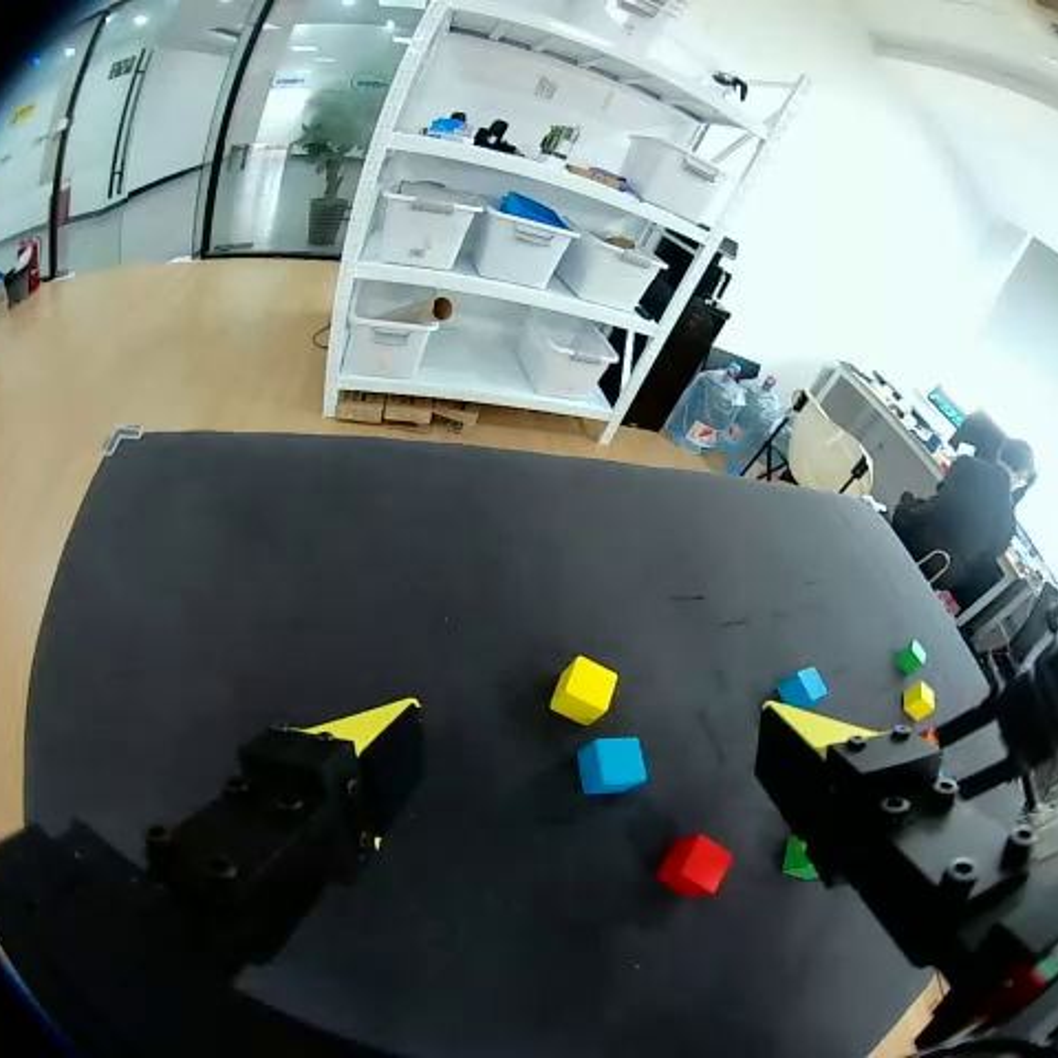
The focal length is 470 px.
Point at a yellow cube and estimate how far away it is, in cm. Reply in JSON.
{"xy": [585, 691], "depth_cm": 27.7}
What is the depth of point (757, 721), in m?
0.352
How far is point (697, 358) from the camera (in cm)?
187.9
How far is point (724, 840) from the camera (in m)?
0.266
